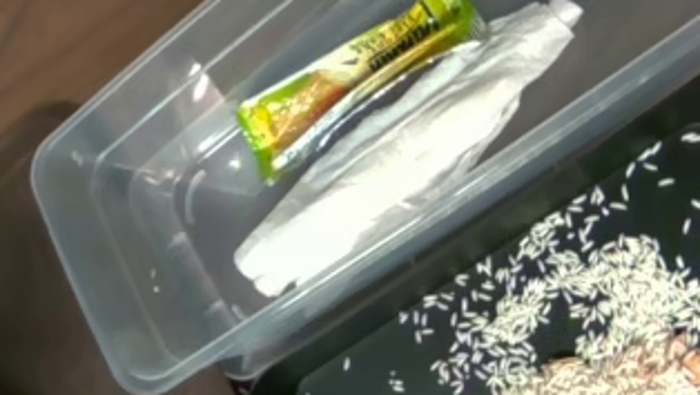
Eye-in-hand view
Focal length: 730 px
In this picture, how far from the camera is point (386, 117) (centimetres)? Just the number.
35.9
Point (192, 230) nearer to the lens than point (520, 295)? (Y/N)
N
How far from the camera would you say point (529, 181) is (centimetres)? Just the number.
35.5
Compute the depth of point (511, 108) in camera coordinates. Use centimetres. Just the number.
34.6
